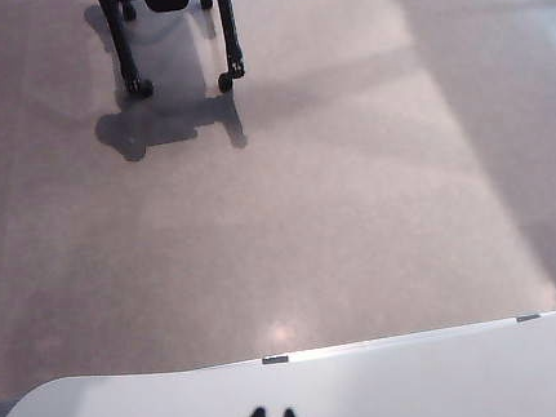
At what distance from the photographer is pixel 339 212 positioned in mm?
1489

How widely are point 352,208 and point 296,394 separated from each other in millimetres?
1034

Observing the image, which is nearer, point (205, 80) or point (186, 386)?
point (186, 386)

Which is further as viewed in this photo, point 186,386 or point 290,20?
point 290,20

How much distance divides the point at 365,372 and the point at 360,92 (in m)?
1.388

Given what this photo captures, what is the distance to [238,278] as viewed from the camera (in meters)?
1.377

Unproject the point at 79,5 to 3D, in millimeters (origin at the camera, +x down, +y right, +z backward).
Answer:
(-705, -687, -2099)

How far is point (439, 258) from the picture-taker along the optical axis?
1390 millimetres

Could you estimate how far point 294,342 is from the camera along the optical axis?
1.269 meters

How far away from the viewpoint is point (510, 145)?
1.622 metres

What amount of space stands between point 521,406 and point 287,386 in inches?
7.72

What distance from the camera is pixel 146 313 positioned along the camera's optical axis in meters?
1.332

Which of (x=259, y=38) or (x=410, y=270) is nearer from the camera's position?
(x=410, y=270)

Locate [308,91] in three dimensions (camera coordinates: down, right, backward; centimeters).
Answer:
(-36.2, 9.5, -179.3)

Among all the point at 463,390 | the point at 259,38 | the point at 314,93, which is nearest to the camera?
the point at 463,390

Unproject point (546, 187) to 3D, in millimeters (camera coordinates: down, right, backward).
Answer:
(-55, 719, -1520)

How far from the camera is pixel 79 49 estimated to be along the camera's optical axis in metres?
1.941

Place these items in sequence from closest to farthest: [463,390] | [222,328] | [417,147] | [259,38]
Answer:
[463,390] < [222,328] < [417,147] < [259,38]

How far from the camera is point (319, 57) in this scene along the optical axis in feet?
6.221

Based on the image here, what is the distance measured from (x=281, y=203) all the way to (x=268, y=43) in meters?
0.691

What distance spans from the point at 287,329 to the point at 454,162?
68.1 centimetres

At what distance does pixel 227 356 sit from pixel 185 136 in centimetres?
68.7

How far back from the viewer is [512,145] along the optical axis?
162.2cm
